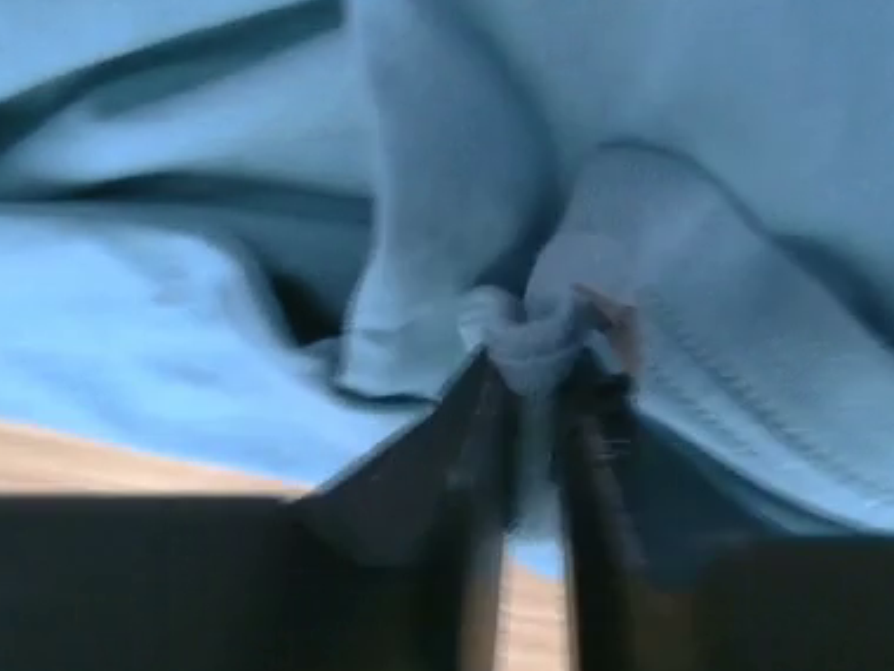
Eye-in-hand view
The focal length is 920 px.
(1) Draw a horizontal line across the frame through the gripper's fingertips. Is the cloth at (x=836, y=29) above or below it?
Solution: Above.
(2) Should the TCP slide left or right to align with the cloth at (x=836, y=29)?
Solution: Right.
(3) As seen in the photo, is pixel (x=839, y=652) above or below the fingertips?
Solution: Below.
